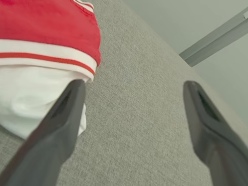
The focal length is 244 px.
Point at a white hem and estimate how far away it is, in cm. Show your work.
Location: (18, 98)
Endpoints: (11, 132), (13, 66)
Size in the image = √((13 - 11)² + (132 - 66)²) = 66 px
Real size ≈ 4.3 cm
Distance from the camera = focal length × real size / size in the image = 244 × 4.3 / 66 = 15.9 cm
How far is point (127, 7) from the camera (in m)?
0.416
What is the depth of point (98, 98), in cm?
23.6
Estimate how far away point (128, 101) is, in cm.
26.3
